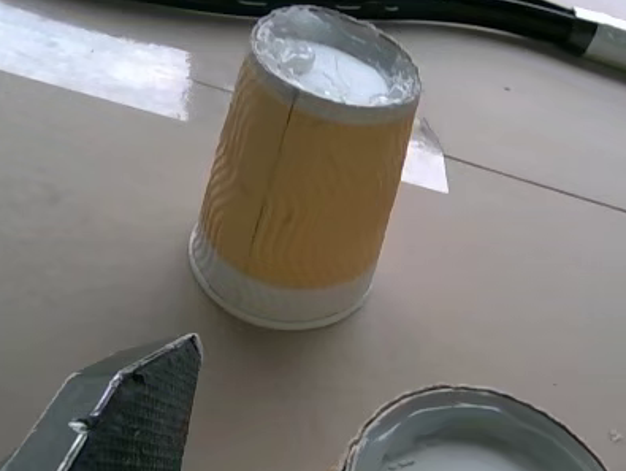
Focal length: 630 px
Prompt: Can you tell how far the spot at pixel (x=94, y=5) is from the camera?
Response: 13.5 inches.

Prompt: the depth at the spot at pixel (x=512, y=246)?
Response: 11.0 inches.

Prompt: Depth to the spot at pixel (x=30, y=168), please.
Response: 9.7 inches.

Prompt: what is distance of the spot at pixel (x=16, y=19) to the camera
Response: 12.4 inches.

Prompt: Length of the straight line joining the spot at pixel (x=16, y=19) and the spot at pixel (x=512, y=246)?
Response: 10.1 inches.

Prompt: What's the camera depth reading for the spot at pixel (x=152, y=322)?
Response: 8.1 inches.

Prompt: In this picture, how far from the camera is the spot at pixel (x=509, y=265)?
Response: 10.5 inches.

